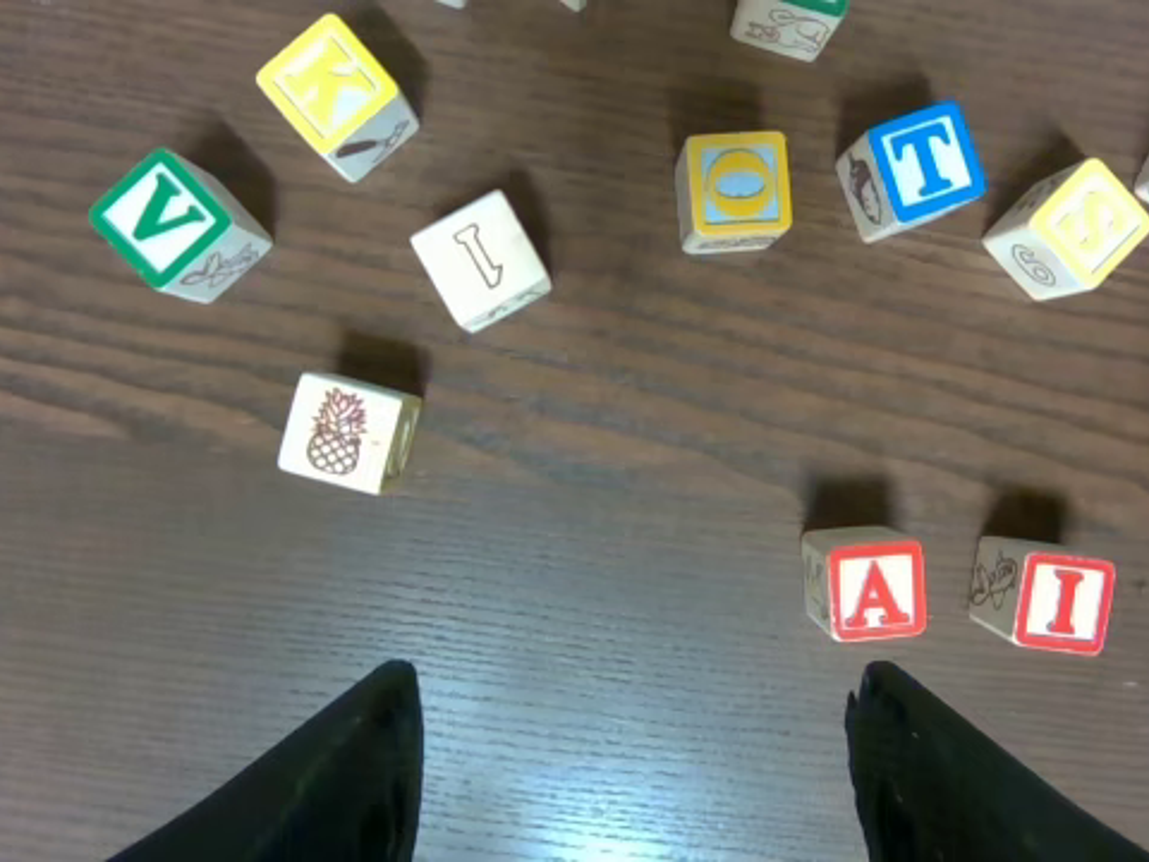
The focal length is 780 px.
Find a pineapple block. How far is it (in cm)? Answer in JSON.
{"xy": [345, 446], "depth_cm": 22.5}
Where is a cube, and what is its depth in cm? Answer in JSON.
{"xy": [908, 171], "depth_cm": 23.1}
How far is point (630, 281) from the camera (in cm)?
25.8
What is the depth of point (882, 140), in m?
0.231
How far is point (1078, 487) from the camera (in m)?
0.270
